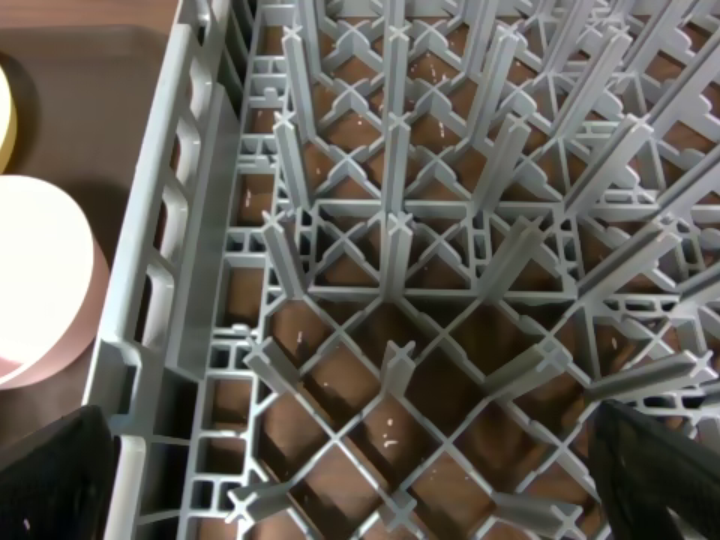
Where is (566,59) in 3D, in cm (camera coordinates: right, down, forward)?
(13.5, -13.8, 32.1)

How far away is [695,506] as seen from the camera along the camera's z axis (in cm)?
7.1

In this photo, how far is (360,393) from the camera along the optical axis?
263mm

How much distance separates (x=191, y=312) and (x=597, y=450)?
0.193 m

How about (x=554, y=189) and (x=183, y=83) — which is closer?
(x=183, y=83)

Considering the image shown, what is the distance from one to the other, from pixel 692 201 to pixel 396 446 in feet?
0.696

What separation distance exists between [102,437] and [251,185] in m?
0.235

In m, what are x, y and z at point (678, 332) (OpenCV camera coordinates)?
(0.173, 0.034, 0.269)

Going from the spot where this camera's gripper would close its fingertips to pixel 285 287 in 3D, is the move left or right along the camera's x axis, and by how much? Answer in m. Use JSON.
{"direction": "left", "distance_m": 0.036}

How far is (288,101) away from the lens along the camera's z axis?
31.9 centimetres

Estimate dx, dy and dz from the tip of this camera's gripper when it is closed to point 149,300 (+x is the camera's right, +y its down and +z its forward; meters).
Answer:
(-0.094, -0.020, 0.126)

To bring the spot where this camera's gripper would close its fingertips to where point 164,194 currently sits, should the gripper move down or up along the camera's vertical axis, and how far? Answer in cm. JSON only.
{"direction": "up", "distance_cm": 7.0}

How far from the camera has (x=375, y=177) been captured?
0.305m

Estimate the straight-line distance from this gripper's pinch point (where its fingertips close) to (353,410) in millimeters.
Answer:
170

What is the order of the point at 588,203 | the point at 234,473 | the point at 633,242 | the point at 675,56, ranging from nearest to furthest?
the point at 633,242
the point at 234,473
the point at 588,203
the point at 675,56

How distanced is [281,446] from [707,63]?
0.296m

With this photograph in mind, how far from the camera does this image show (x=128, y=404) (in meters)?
0.188

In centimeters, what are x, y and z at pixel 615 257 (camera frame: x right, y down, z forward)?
(11.9, -0.6, 23.1)

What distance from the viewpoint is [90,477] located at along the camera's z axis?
8.7 cm

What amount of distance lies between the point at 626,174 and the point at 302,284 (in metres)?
0.204

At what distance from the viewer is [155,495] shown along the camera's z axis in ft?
0.680

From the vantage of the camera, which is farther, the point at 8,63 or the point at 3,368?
the point at 8,63

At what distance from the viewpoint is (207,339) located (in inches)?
10.07

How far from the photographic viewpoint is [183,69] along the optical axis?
232 mm

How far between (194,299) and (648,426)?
20.7 cm

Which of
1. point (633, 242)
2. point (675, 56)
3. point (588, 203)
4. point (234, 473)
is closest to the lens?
point (633, 242)
